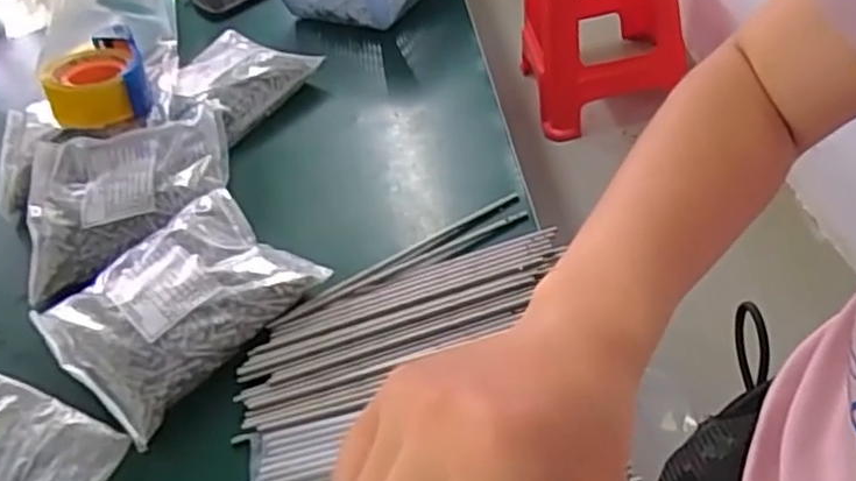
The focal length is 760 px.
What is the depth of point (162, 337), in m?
0.642
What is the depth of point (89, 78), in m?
0.822
